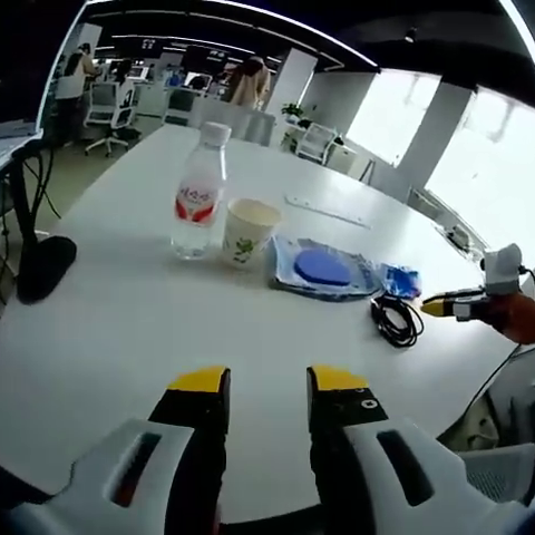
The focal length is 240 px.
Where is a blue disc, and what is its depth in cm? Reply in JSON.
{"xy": [314, 264], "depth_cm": 37.8}
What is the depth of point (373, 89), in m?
3.266
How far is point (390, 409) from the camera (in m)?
0.227
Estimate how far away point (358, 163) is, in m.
3.568
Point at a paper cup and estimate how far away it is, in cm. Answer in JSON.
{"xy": [243, 231], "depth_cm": 28.0}
